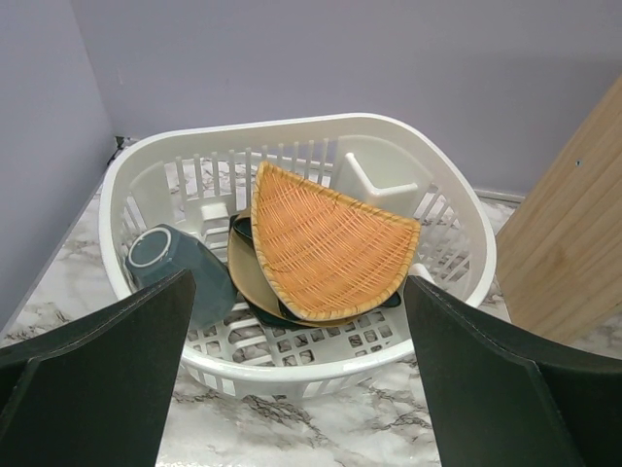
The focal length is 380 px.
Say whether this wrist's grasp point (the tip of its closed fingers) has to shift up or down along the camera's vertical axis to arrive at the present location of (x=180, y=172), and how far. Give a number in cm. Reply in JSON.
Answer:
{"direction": "up", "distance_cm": 10.1}

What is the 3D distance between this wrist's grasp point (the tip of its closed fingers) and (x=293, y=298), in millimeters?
246

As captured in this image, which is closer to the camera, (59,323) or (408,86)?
(59,323)

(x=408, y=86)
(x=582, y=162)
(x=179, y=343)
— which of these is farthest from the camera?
(x=408, y=86)

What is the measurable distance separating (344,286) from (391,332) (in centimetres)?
10.6

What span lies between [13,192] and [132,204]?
0.15 metres

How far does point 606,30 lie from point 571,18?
0.178ft

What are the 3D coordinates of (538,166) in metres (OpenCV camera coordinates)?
(0.409, -0.129, 0.684)

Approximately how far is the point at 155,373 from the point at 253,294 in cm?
32.0

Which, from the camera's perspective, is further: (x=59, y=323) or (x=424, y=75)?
(x=424, y=75)

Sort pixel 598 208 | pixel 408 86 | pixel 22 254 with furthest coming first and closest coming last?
pixel 408 86, pixel 22 254, pixel 598 208

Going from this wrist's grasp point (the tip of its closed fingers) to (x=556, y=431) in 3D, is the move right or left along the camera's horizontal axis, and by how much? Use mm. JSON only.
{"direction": "right", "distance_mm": 45}

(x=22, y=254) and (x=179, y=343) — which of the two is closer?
(x=179, y=343)

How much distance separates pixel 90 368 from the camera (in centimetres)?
8.2

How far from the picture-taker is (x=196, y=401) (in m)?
0.42

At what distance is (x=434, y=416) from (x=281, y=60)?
1.865 ft

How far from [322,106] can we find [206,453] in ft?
1.69

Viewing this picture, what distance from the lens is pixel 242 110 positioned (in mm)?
646

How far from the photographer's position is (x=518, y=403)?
69mm

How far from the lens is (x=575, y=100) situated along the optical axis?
0.59 metres

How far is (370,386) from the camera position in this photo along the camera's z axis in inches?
17.86

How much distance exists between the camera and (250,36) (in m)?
0.55

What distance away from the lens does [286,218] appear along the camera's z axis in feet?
1.61

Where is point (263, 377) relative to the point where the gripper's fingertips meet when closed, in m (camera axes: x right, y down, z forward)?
(-0.031, 0.086, 0.135)

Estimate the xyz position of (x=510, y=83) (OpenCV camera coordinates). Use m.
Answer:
(0.300, -0.236, 0.574)

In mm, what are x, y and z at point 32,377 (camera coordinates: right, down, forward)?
(-49, 24, 65)

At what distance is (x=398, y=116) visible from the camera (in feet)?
2.07
